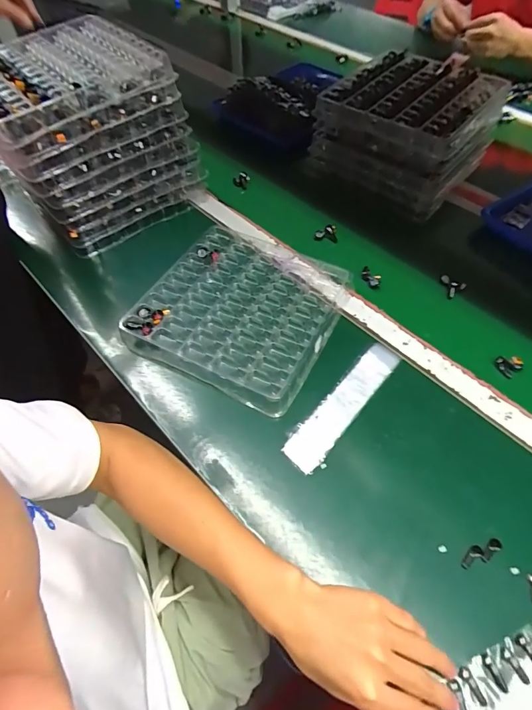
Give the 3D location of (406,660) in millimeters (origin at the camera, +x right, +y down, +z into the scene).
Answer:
(111, 242, 318)

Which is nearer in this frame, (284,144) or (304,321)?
(304,321)

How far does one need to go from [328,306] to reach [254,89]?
0.53m

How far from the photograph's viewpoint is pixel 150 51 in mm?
560

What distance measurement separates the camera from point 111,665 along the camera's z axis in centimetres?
34.8

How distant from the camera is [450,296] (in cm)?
61.2

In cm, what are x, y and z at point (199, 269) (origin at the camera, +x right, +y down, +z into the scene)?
(-10.2, -13.1, 61.8)

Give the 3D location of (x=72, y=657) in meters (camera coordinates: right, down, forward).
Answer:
(-0.154, 0.241, 0.320)

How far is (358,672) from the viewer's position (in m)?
0.30

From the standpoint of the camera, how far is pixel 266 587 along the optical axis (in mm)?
352

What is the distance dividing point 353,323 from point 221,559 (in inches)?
14.03

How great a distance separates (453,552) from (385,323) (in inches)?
11.85

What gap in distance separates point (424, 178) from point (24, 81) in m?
0.61

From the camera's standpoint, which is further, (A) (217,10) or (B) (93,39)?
(A) (217,10)

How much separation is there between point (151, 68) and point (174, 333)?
0.38 meters

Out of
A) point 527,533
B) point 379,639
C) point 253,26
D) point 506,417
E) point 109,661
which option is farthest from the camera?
point 253,26

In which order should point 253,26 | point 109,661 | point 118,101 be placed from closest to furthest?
1. point 109,661
2. point 118,101
3. point 253,26

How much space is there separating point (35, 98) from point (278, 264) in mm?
394

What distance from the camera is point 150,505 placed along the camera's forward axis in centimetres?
39.7

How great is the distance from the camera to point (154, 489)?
39.8 cm

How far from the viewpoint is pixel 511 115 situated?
894 millimetres

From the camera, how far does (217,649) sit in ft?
1.59

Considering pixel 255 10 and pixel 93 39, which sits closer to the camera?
pixel 93 39
